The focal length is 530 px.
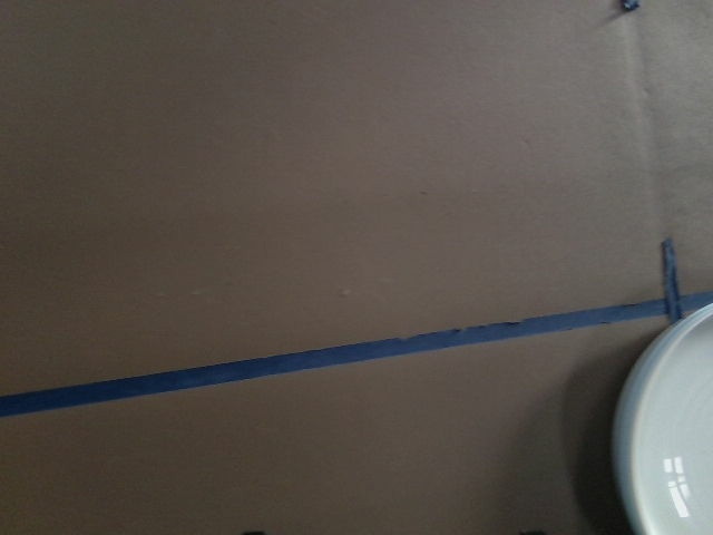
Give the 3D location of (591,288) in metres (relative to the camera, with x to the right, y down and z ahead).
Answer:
(0.154, 0.007, 0.345)

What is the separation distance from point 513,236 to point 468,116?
8.5cm

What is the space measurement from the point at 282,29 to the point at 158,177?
0.117 metres

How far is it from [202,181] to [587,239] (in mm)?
249

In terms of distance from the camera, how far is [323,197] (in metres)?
0.318

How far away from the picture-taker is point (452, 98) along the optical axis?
34.5 centimetres

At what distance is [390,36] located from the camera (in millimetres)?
326

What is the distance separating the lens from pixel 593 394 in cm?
33.0

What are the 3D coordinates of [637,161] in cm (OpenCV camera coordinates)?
(18.5, -7.7, 34.5)

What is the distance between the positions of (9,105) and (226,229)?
0.494 feet

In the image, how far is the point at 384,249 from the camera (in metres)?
0.321

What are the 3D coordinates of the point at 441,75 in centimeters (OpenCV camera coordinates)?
(5.6, -13.2, 34.1)

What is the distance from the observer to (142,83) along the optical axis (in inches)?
12.43

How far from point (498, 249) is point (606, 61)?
0.473 ft

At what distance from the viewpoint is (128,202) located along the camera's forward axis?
0.313m

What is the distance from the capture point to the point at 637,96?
0.345 meters

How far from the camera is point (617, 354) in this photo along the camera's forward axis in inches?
13.00

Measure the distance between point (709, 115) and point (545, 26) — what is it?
0.122 meters
